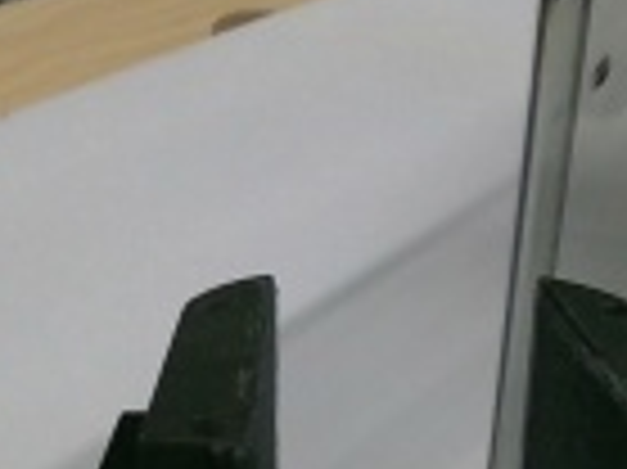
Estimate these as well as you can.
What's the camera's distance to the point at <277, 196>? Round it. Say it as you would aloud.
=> thirty-three centimetres
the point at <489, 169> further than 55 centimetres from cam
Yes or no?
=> no
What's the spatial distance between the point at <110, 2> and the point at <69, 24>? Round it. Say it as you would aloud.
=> three centimetres
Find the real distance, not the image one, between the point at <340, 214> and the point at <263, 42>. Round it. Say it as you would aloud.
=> eleven centimetres
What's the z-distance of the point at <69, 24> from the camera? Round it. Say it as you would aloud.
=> forty-four centimetres
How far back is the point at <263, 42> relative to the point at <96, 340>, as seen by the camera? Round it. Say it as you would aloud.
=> fourteen centimetres
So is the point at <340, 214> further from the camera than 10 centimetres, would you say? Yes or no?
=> yes
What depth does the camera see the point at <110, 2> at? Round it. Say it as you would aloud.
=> forty-six centimetres
